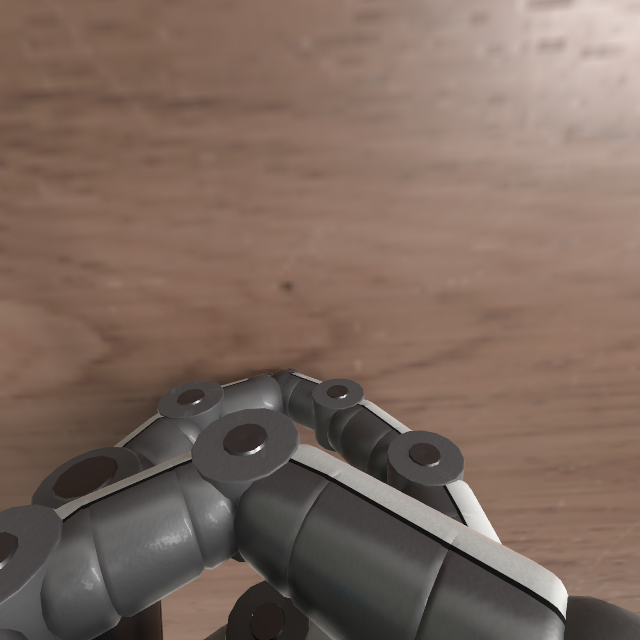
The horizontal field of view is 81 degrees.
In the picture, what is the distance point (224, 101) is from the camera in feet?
0.33

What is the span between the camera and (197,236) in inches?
4.51

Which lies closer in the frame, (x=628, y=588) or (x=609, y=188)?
(x=609, y=188)

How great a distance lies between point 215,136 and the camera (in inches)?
4.05

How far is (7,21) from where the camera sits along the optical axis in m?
0.09

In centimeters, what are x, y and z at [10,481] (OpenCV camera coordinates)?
(-13.3, 7.0, 16.0)

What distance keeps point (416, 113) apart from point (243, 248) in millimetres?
62

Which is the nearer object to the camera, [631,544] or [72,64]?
[72,64]

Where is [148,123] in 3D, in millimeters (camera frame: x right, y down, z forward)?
(-47, -54, 102)

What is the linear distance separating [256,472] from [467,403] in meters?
0.11

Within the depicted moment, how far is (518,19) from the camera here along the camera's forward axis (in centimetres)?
9.2

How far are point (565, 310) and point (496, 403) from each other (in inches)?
1.65

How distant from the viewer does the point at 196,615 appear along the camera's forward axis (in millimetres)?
203

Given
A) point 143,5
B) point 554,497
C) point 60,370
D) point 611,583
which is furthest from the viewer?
point 611,583

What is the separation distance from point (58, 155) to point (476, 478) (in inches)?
7.46

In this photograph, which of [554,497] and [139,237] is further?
[554,497]

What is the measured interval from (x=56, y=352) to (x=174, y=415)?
62 mm

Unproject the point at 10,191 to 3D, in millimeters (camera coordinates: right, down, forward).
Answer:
(-91, -38, 109)

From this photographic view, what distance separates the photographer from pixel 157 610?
0.215 ft

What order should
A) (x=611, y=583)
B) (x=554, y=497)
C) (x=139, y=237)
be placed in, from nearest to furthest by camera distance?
(x=139, y=237), (x=554, y=497), (x=611, y=583)

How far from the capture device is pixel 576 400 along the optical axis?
0.463 ft

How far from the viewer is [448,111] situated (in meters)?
0.10

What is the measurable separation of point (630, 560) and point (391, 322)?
0.18 m
